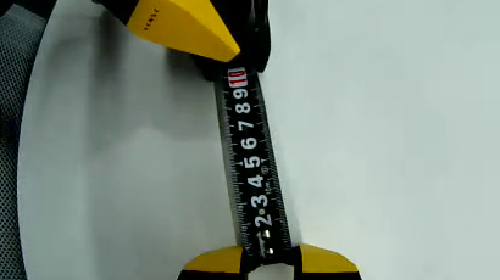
Input: In this picture, how far from the camera is the tape measure located at [250, 163]?
Output: roughly 12 cm
